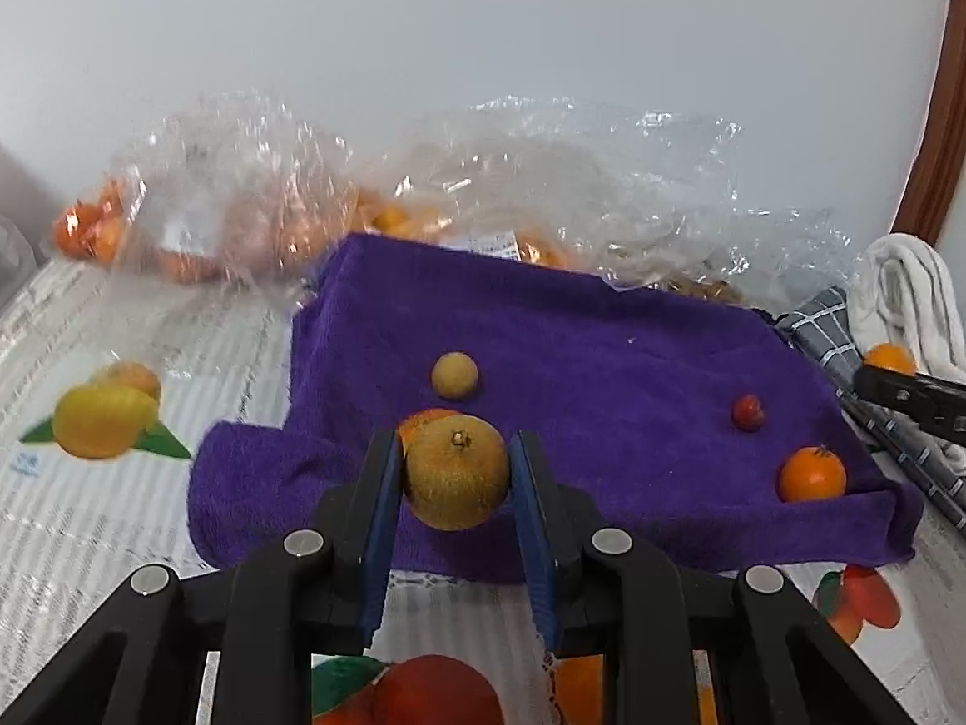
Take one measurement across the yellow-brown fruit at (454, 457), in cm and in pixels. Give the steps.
Physical size ≈ 2.9 cm
Edges: (449, 410), (463, 530)
Size in pixels = √((463 − 449)² + (530 − 410)²) = 121 px
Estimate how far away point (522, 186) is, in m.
0.377
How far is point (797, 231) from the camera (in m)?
0.361
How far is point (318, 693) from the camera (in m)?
0.127
